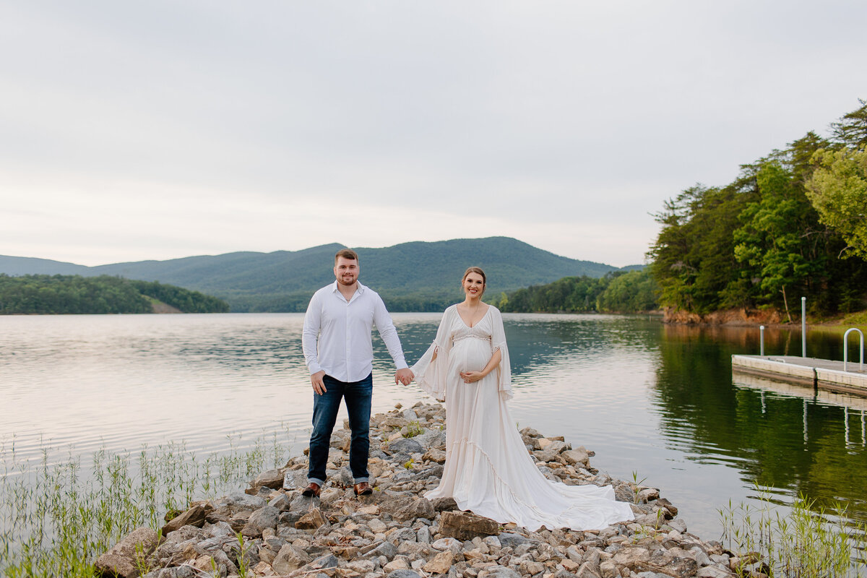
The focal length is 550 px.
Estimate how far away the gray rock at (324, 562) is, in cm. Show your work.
Edge pixels: (308, 565), (338, 562)
Actual span ~ 25.3 cm
Span in pixels = sqrt((338 - 308)**2 + (565 - 562)**2) = 30 px
Distance from the camera = focal length * actual span / span in pixels = 550 * 25.3 / 30 = 463.8 cm
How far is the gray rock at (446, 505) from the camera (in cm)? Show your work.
Edge pixels: (433, 505), (456, 503)
Actual span ~ 25.5 cm
Span in pixels = sqrt((456 - 433)**2 + (505 - 503)**2) = 23 px
Distance from the camera = focal length * actual span / span in pixels = 550 * 25.5 / 23 = 609.8 cm
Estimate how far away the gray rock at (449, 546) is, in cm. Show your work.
Edge pixels: (433, 542), (462, 548)
Actual span ~ 27.9 cm
Span in pixels = sqrt((462 - 433)**2 + (548 - 542)**2) = 30 px
Distance from the camera = focal length * actual span / span in pixels = 550 * 27.9 / 30 = 511.5 cm
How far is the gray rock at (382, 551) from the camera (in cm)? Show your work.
Edge pixels: (364, 554), (393, 558)
Actual span ~ 25.7 cm
Span in pixels = sqrt((393 - 364)**2 + (558 - 554)**2) = 29 px
Distance from the camera = focal length * actual span / span in pixels = 550 * 25.7 / 29 = 487.4 cm
